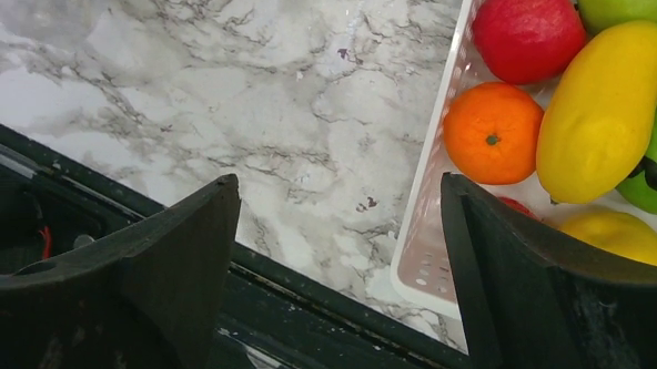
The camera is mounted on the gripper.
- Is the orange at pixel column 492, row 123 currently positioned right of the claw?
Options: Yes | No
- Yes
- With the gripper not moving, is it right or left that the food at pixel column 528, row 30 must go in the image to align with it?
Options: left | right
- left
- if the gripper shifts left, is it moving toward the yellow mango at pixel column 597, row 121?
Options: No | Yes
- No
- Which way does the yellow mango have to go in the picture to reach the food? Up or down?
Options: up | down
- up
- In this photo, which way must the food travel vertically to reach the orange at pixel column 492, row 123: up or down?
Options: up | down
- down
